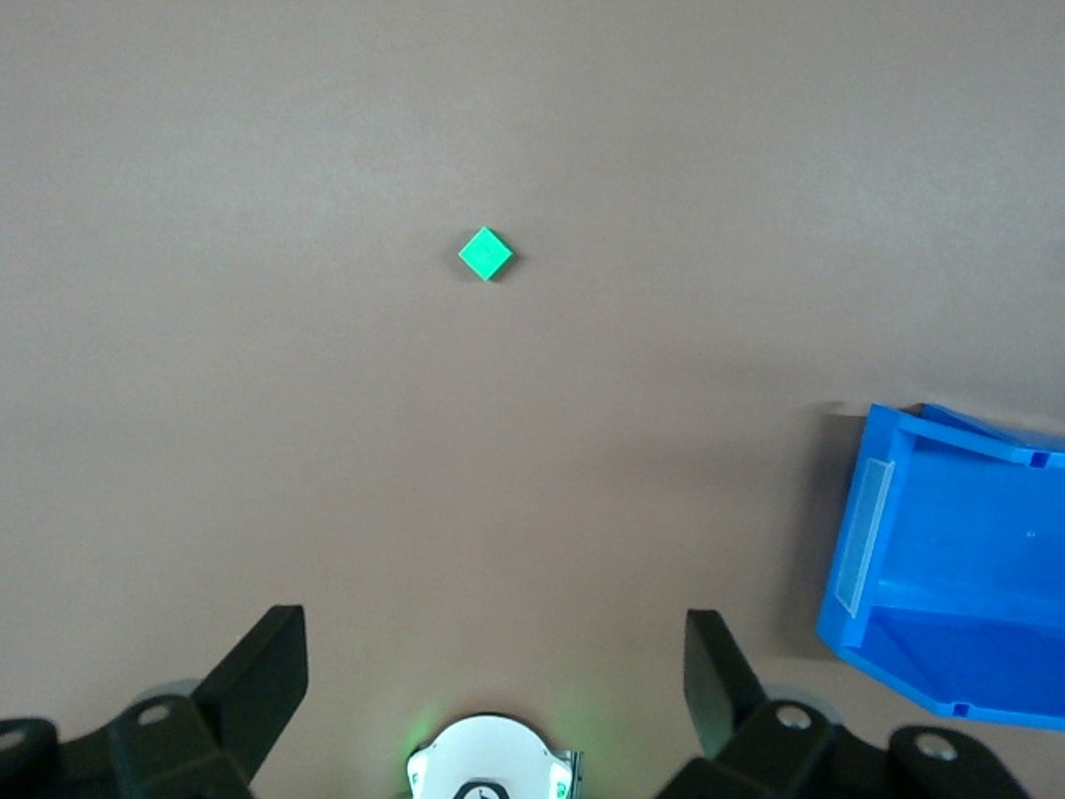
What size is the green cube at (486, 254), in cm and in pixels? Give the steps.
True size ≈ 3.6 cm
Edge pixels: (471, 239), (500, 268)
Size in pixels = √((500 − 471)² + (268 − 239)²) = 41 px
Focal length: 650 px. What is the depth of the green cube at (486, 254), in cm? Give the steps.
Depth = focal length × true size ÷ size in pixels = 650 × 3.6 ÷ 41 = 57.1 cm
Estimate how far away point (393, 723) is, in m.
0.73
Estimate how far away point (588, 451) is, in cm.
64.9
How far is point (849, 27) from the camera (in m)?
0.56
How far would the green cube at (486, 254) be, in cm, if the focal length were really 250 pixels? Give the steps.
Depth = focal length × true size ÷ size in pixels = 250 × 3.6 ÷ 41 = 22.0 cm
